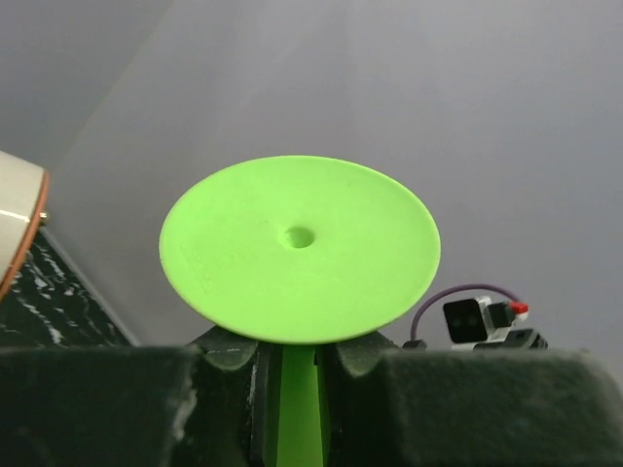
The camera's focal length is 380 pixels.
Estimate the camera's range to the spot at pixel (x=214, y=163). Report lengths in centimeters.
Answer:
67.1 centimeters
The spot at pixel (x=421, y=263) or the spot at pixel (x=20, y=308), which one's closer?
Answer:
The spot at pixel (x=421, y=263)
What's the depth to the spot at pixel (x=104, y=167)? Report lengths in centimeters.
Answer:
75.5 centimeters
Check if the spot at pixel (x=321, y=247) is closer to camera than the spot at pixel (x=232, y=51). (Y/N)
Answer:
Y
